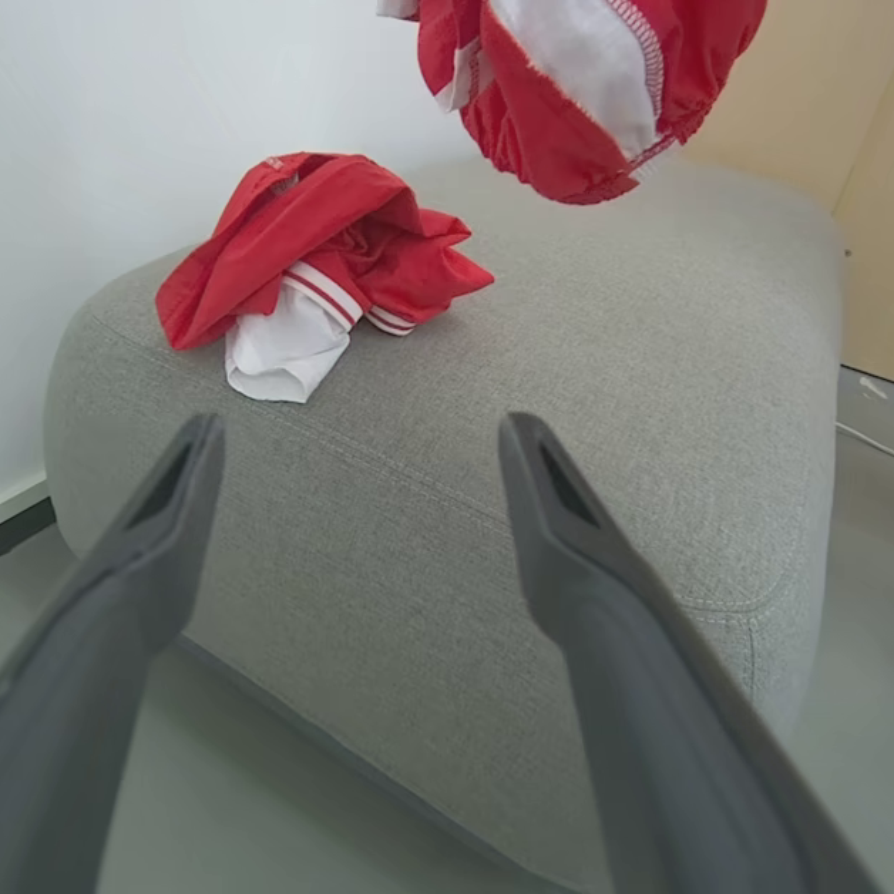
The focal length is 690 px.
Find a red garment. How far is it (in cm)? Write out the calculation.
Position in the image: (326, 212)
Endpoints: (189, 254), (469, 235)
Apparent size = sqrt((469 - 189)^2 + (254 - 235)^2) = 281 px
Actual size: about 17.8 cm
Distance = focal length * actual size / apparent size = 690 * 17.8 / 281 = 43.7 cm
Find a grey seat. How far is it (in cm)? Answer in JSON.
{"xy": [648, 333], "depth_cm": 51.3}
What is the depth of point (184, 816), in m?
0.520
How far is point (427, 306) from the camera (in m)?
0.455
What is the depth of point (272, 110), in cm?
78.3
